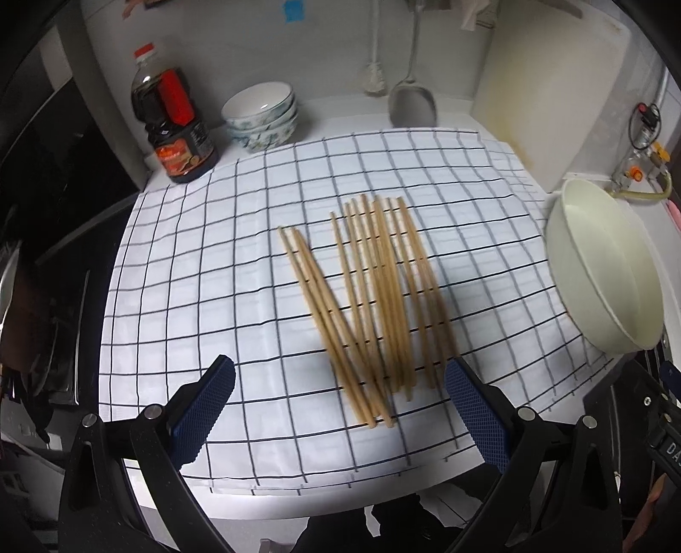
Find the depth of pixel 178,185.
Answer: 366 millimetres
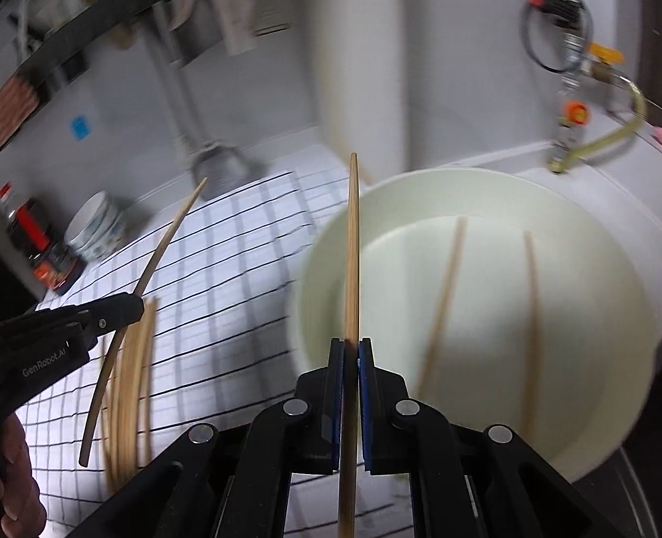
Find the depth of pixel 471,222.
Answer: 296 millimetres
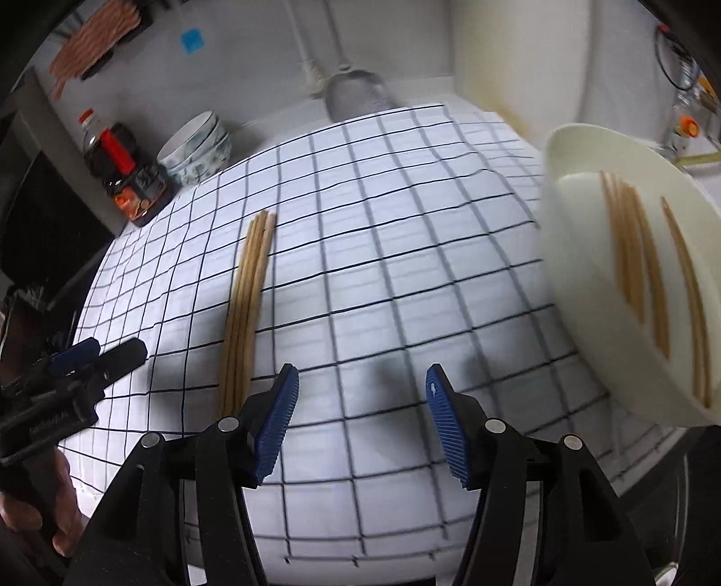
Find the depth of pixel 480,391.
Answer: 156 millimetres
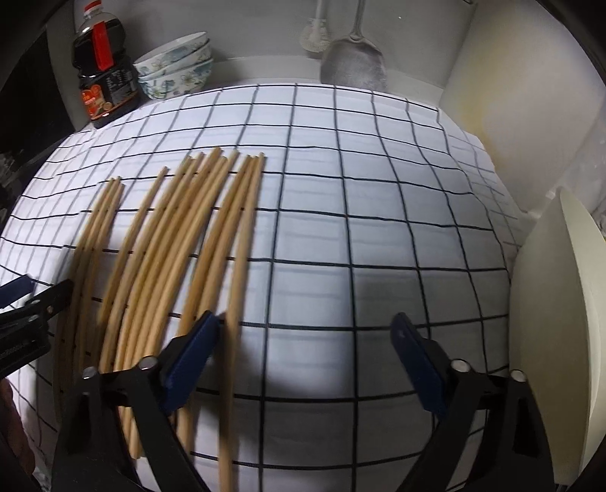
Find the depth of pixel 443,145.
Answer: 223 millimetres
